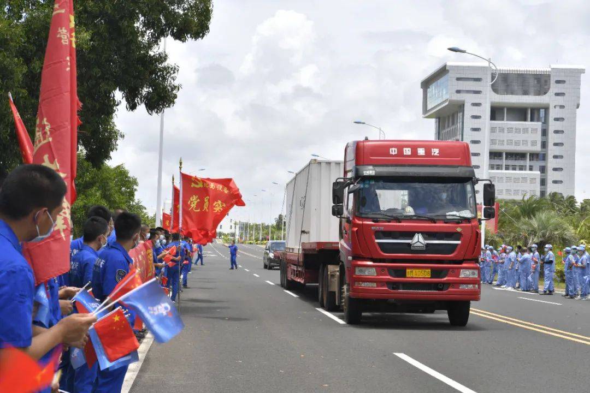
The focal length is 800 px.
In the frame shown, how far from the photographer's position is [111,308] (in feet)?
15.9

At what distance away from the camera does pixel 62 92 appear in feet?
18.8

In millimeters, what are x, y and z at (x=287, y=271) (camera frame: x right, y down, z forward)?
(-252, 2391, 25469)

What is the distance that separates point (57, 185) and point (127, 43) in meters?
13.5

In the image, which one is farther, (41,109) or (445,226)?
(445,226)

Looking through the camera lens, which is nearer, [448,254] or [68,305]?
[68,305]

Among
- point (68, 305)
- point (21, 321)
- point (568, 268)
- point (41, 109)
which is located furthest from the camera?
point (568, 268)

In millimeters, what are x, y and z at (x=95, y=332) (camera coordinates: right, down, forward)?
(-1044, 710, 4184)

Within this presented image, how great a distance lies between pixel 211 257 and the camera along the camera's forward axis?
72812 mm

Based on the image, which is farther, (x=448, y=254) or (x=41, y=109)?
(x=448, y=254)

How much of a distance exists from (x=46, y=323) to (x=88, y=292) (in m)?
1.28

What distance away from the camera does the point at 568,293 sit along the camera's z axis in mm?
27250

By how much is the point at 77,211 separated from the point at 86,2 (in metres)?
23.4

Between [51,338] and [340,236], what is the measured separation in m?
13.0

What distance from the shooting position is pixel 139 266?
8.45 meters

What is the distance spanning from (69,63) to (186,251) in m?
18.1

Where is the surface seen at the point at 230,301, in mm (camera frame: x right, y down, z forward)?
(-1685, 2723, 20828)

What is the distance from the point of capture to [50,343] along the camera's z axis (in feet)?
10.5

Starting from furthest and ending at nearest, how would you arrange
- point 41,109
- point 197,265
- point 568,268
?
point 197,265 > point 568,268 > point 41,109

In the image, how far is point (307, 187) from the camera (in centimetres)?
1991

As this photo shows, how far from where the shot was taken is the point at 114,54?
16.3 m

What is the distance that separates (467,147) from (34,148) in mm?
10173

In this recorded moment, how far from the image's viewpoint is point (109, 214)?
7863mm
